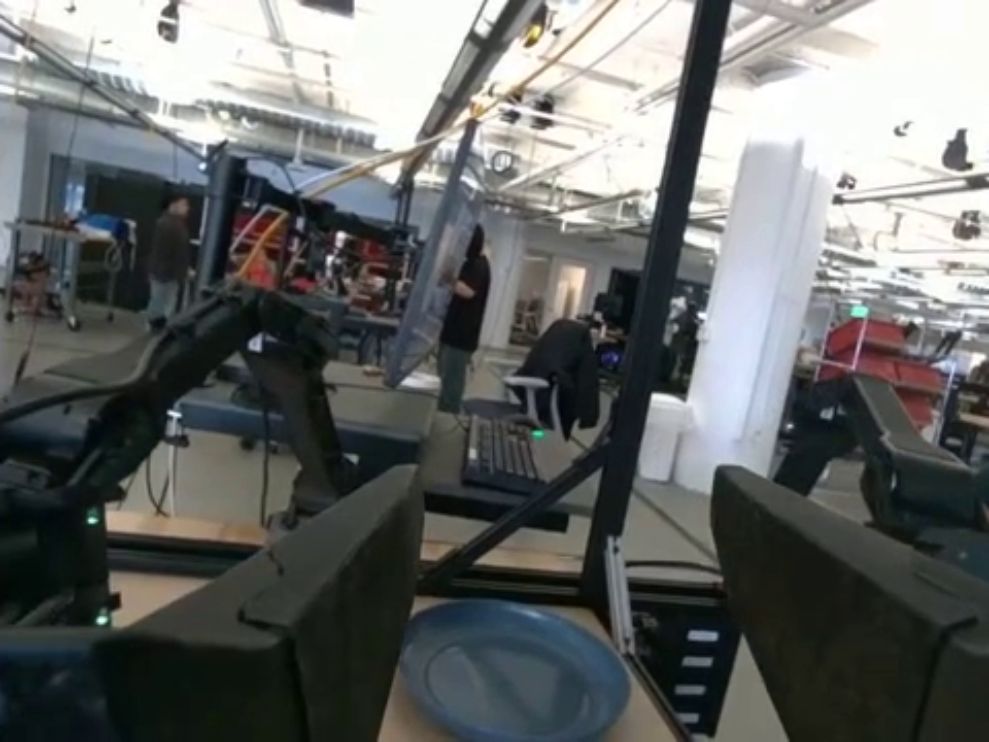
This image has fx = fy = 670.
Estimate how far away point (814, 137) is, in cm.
399.8
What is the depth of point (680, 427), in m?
4.530
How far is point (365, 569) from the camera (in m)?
0.077
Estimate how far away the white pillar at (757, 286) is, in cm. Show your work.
Real size ≈ 60.1 cm
Edges: (713, 276), (809, 299)
Apparent size = √((809 − 713)² + (299 − 276)²) = 99 px
Distance = focal length × real size ÷ apparent size = 670 × 60.1 ÷ 99 = 406.7 cm
